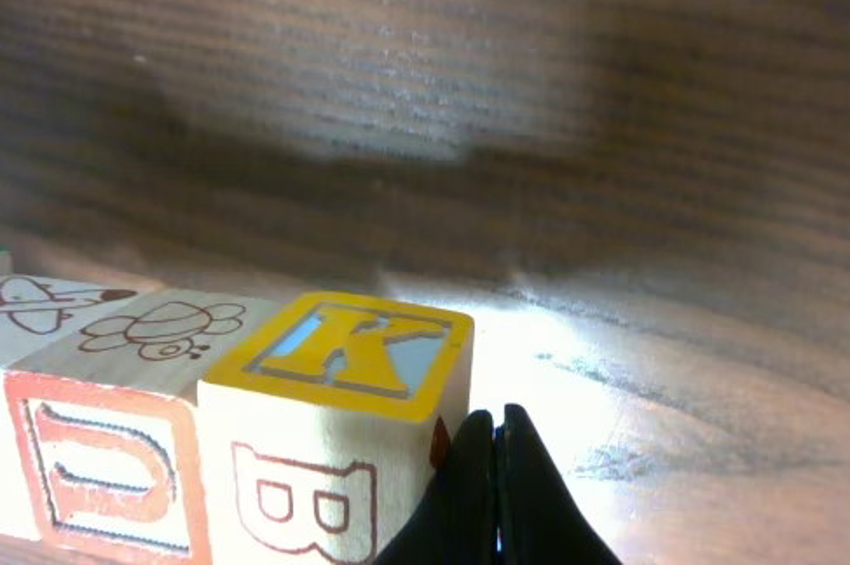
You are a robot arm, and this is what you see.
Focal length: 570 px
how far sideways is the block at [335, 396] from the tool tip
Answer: Left 1.9 cm.
